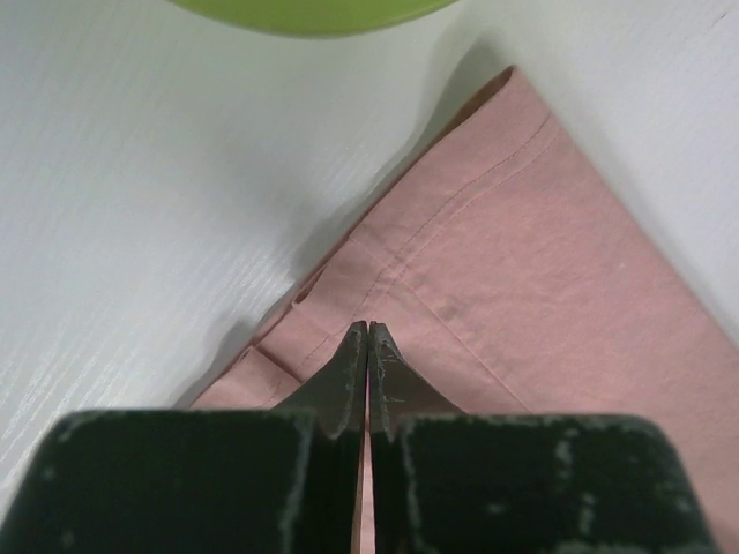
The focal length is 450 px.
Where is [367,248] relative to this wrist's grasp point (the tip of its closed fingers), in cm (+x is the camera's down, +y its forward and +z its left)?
(-2.9, 2.0, -0.1)

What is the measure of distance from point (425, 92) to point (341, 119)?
0.102 ft

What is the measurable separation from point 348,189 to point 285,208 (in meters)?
0.024

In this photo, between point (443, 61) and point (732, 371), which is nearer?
point (443, 61)

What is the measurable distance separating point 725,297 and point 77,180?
0.878 feet

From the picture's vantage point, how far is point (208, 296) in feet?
0.569

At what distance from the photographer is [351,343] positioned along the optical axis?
0.399 feet

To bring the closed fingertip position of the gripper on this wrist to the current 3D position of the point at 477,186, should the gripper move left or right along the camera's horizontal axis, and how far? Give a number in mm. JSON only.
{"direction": "right", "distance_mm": 41}

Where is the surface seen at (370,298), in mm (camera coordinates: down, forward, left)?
(8, 177, 0)

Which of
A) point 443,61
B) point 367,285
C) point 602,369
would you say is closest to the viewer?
point 443,61

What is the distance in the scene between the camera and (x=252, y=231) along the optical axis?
0.546ft

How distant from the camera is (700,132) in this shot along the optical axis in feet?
0.560

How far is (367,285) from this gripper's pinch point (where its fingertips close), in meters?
0.030

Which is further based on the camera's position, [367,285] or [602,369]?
[602,369]

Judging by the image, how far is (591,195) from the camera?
174 mm

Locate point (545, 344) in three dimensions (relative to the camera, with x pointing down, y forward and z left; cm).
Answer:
(2.9, 19.5, -7.7)

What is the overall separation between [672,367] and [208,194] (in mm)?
218

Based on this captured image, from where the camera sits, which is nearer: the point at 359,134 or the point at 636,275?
the point at 359,134

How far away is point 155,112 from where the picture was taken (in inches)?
5.86

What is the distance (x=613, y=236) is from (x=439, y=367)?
0.297ft

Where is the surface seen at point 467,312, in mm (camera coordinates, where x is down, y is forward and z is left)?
(14, 185, -40)

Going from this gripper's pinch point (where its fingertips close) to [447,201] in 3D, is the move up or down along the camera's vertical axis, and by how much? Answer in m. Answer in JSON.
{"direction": "up", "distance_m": 0.046}

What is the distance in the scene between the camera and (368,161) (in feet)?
0.531

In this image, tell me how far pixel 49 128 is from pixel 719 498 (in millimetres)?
357

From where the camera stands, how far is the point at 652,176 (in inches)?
6.87

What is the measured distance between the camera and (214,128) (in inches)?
6.01

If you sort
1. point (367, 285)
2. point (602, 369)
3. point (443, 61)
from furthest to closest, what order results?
1. point (602, 369)
2. point (367, 285)
3. point (443, 61)
